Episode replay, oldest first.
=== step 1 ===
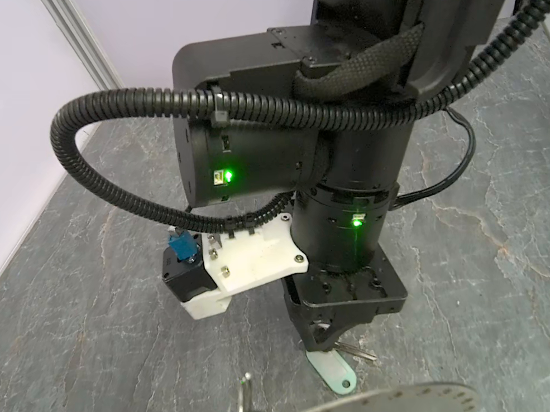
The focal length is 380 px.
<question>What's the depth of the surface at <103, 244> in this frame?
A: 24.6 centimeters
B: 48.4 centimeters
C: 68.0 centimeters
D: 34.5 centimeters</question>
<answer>B</answer>
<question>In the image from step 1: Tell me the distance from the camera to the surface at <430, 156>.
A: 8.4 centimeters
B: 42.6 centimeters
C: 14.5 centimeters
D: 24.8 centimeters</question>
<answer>B</answer>
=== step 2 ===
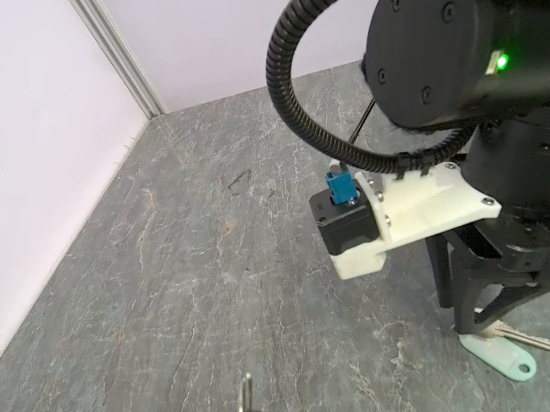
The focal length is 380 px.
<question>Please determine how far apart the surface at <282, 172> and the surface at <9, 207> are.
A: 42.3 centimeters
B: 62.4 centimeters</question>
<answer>A</answer>
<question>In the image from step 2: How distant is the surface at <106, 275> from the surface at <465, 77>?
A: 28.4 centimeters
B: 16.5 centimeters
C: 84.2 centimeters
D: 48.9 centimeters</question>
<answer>D</answer>
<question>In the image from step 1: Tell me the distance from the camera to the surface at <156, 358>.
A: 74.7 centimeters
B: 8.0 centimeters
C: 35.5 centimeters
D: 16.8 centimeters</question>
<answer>C</answer>
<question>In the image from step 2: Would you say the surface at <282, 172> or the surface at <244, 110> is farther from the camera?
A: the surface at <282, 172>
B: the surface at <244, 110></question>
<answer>B</answer>
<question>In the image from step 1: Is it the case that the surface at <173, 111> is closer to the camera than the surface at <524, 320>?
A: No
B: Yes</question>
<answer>B</answer>
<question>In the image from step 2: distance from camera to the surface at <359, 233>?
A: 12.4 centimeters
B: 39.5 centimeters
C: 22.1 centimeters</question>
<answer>C</answer>
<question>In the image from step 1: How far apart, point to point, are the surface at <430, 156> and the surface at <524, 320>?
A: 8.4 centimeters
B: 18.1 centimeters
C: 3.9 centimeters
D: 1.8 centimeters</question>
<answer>B</answer>
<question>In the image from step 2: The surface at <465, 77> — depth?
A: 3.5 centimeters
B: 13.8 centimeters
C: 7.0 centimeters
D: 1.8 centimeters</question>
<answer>B</answer>
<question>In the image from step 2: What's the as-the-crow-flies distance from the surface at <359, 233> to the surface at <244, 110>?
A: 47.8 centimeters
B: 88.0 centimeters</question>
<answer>A</answer>
